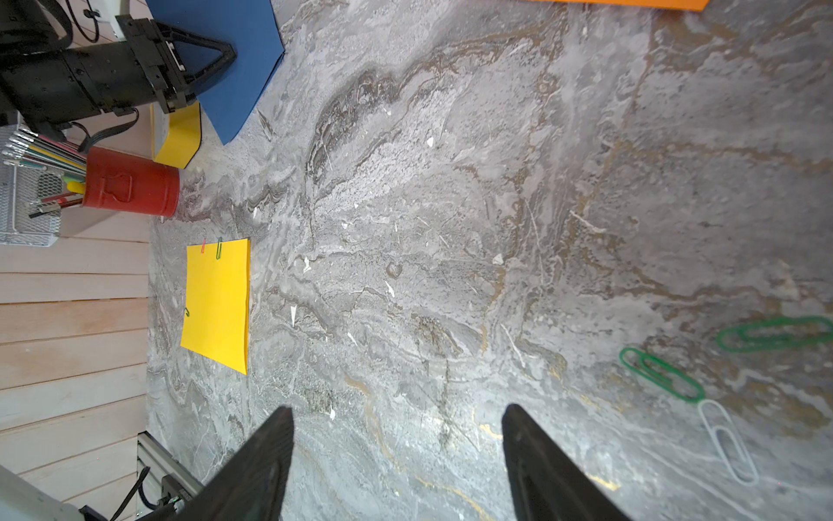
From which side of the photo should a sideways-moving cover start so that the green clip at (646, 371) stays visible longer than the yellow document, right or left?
left

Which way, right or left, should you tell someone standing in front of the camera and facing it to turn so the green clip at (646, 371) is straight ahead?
left

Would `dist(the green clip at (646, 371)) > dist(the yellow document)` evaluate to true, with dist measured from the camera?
no

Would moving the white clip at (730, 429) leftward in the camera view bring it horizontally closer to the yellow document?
yes

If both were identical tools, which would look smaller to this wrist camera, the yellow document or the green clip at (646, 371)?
the yellow document

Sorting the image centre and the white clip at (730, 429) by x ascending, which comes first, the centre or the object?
the centre

